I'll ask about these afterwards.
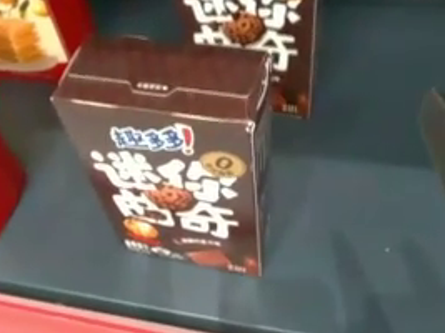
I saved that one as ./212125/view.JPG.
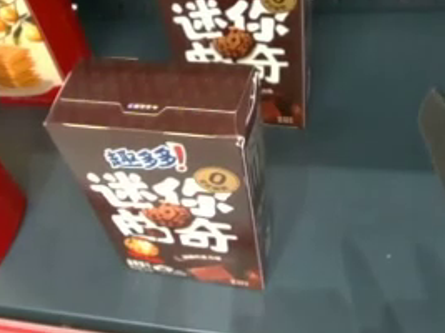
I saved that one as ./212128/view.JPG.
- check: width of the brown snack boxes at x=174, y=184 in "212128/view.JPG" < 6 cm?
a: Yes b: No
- b
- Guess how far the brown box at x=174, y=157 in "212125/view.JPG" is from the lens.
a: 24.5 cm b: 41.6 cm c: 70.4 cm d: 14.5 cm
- a
